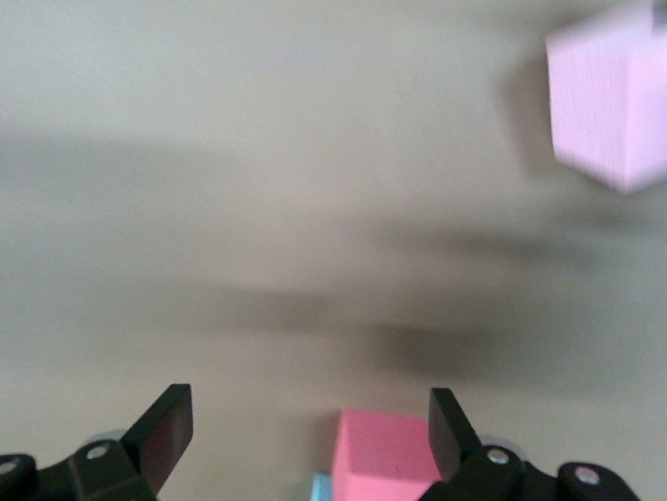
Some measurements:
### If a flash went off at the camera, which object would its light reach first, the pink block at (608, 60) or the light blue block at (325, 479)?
The pink block

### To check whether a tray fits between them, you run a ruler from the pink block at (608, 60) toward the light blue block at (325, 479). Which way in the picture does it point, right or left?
Left

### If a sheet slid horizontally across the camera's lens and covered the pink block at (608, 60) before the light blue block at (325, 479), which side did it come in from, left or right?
Right

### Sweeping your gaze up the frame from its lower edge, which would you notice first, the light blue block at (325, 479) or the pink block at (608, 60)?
The light blue block

